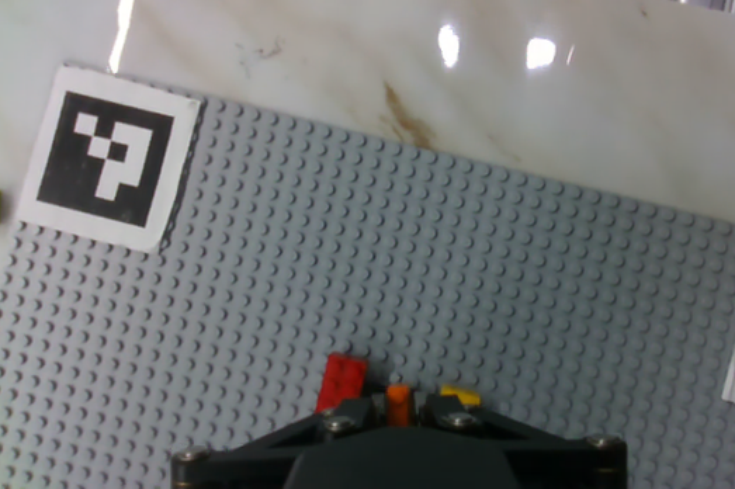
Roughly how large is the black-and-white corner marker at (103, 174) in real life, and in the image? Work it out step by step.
Actual span: about 7.0 cm
Endpoints: (87, 236), (129, 82)
Apparent span = sqrt((129 - 87)^2 + (236 - 82)^2) = 160 px
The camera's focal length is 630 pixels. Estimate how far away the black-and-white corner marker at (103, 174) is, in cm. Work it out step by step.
Depth = focal length * actual span / apparent span = 630 * 7.0 / 160 = 27.6 cm
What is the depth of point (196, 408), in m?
0.272
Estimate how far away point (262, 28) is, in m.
0.282
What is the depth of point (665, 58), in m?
0.276
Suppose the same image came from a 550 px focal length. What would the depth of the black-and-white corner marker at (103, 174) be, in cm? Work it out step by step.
Depth = focal length * actual span / apparent span = 550 * 7.0 / 160 = 24.1 cm
